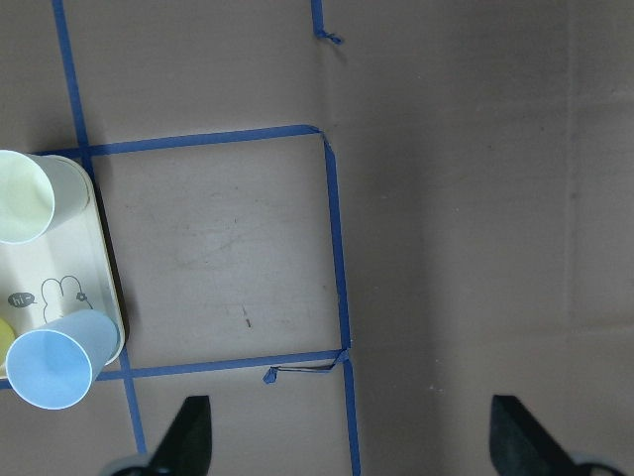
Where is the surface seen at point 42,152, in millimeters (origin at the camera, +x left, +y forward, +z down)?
(274, 453, -87)

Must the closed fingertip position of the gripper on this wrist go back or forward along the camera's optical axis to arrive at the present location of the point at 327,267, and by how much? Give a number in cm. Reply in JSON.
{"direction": "forward", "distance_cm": 31.9}

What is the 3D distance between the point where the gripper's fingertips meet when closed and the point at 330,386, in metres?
0.361

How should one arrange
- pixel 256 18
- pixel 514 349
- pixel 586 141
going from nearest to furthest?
pixel 256 18 → pixel 586 141 → pixel 514 349

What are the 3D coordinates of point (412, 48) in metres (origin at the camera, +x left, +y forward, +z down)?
(-0.088, 0.436, -0.182)

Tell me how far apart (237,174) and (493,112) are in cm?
26.0

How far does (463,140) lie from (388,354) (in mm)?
237

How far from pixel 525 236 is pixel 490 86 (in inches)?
6.11

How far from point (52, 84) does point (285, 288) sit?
301 mm

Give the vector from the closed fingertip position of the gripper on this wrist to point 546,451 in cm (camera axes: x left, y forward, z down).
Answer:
(-4.3, -4.8, -0.5)

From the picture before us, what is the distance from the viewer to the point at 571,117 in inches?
17.80

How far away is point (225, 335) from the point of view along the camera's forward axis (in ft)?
1.616

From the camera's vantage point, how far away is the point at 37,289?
1.575 ft

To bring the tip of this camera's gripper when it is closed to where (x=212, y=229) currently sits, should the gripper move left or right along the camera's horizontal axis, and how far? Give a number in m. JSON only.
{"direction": "left", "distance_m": 0.122}

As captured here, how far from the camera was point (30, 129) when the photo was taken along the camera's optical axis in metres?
0.448

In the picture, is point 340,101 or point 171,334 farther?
point 171,334

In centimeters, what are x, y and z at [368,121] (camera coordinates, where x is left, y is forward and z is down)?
(-4.7, 45.0, -11.6)

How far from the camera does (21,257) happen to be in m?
0.474

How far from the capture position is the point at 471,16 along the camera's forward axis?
432mm

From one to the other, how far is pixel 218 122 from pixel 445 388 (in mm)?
371

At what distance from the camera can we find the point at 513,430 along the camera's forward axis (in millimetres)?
129

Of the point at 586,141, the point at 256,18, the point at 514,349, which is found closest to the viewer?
the point at 256,18

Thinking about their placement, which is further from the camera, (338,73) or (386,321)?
(386,321)

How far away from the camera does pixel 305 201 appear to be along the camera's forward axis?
465 millimetres

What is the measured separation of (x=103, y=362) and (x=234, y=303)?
0.443ft

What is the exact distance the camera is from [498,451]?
13.9cm
